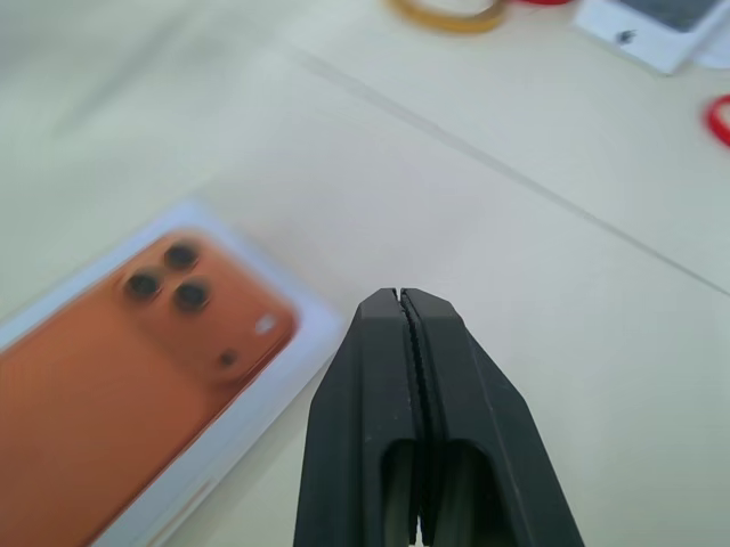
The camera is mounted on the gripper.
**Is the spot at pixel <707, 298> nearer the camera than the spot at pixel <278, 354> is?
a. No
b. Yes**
a

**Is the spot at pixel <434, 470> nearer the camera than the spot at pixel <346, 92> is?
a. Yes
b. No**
a

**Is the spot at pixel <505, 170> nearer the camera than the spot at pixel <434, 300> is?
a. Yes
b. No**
b

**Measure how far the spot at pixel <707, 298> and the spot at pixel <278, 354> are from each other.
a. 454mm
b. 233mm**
b

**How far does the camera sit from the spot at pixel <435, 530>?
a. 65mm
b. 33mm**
a

